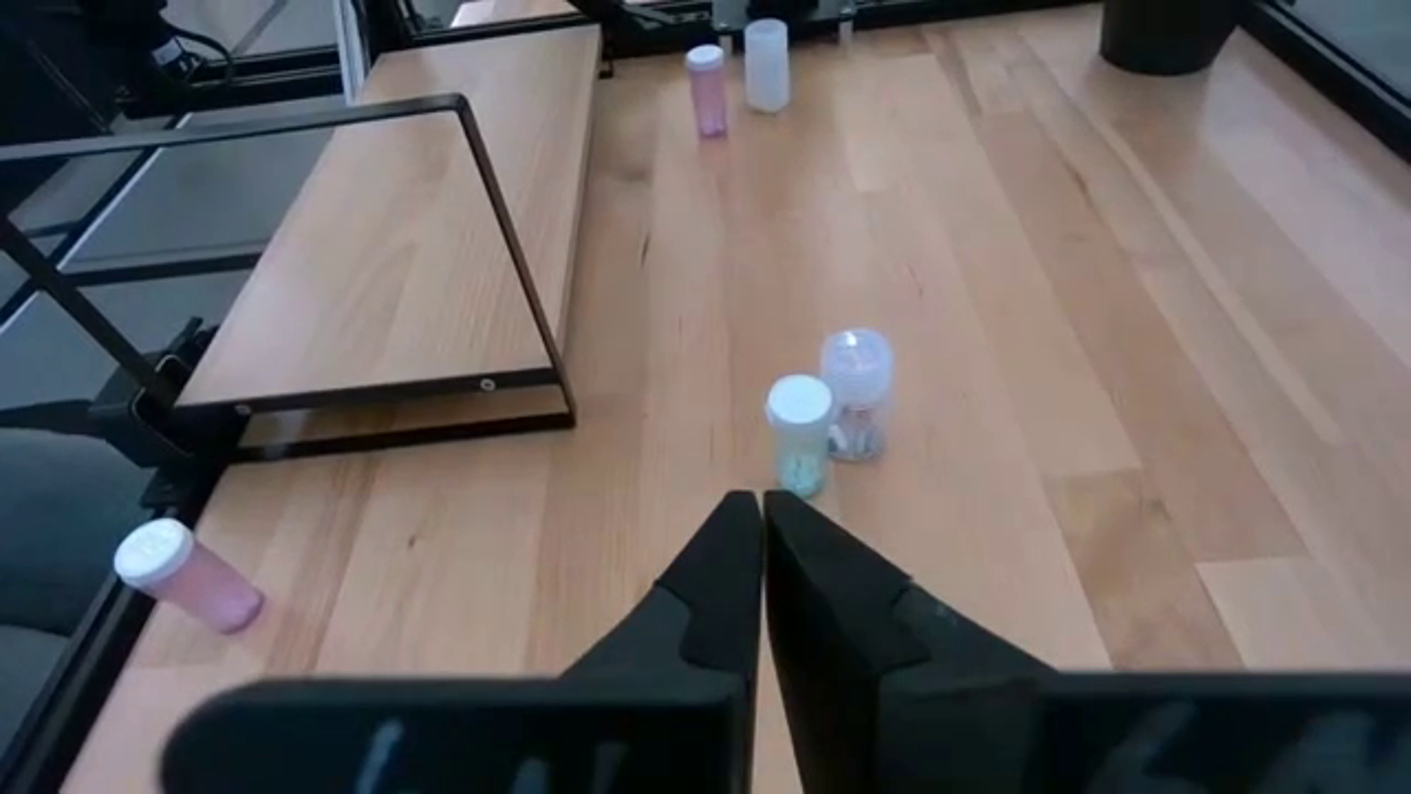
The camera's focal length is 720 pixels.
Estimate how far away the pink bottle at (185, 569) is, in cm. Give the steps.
Actual size ≈ 6.3 cm
Endpoints: (127, 539), (258, 608)
Size in pixels = √((258 − 127)² + (608 − 539)²) = 148 px
Depth = focal length × actual size / size in pixels = 720 × 6.3 / 148 = 30.6 cm
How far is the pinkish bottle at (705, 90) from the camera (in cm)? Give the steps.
Actual size ≈ 6.5 cm
Endpoints: (704, 47), (708, 137)
Size in pixels = √((708 − 704)² + (137 − 47)²) = 90 px
Depth = focal length × actual size / size in pixels = 720 × 6.5 / 90 = 52.0 cm
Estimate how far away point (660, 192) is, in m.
0.517
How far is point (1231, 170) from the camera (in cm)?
46.0
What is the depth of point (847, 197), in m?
0.487
